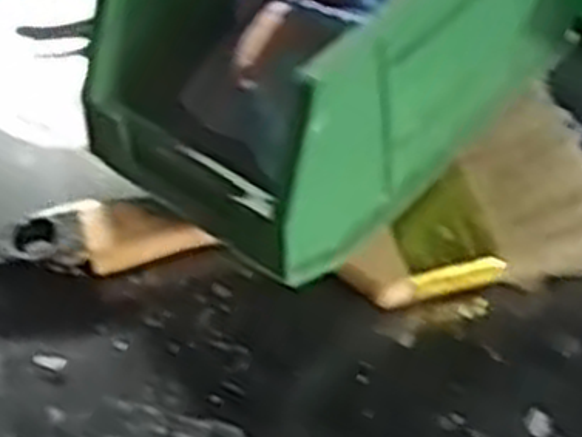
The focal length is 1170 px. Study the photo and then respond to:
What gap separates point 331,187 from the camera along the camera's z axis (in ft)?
1.234

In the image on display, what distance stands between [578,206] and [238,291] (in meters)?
0.125

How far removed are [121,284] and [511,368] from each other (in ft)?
0.454

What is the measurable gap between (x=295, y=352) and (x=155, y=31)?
120 mm

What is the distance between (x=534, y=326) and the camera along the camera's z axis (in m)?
0.412

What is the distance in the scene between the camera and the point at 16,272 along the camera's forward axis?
1.383ft

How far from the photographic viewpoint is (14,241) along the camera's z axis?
0.415 meters

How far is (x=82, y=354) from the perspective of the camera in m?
0.403

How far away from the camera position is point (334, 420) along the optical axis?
15.37 inches

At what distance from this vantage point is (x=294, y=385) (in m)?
0.398

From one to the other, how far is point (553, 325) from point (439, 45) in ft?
0.349

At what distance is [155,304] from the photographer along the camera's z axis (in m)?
0.416

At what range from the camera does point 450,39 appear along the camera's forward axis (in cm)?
38.8

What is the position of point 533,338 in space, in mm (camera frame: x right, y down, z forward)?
(83, 41, 409)

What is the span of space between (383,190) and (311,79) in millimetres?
79

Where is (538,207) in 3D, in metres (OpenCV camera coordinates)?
(0.088, -0.004, 0.418)

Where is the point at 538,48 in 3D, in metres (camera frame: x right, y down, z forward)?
(0.094, -0.065, 0.443)
